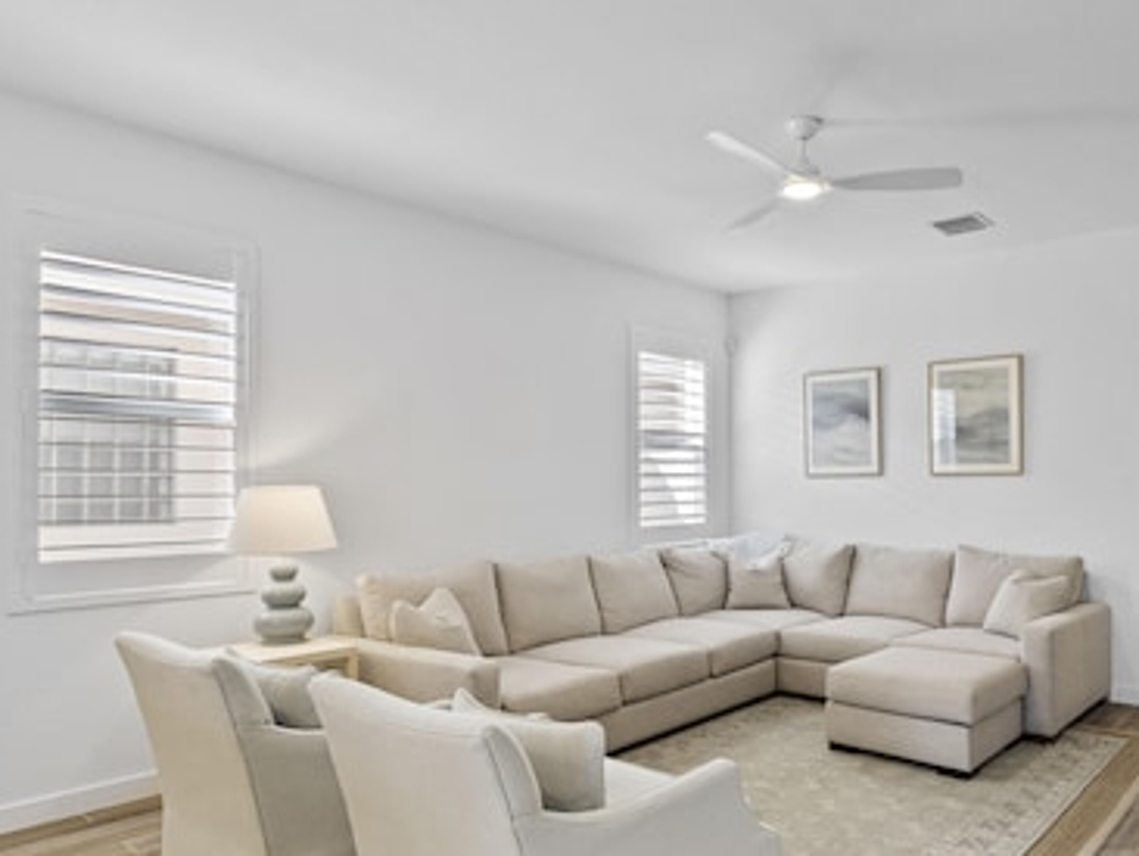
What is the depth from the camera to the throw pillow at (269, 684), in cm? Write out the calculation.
Opposite edges: (224, 653), (320, 726)
Actual size parallel to the image plane ≈ 34.0 cm
Apparent size = √((320 − 224)² + (726 − 653)²) = 121 px
Focal length ≈ 870 px
Distance from the camera = focal length × actual size / apparent size = 870 × 34.0 / 121 = 244.5 cm
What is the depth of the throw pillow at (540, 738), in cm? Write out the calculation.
Opposite edges: (438, 705), (606, 747)
Actual size parallel to the image plane ≈ 38.0 cm
Apparent size = √((606 − 438)² + (747 − 705)²) = 173 px
Distance from the camera = focal length × actual size / apparent size = 870 × 38.0 / 173 = 191.1 cm
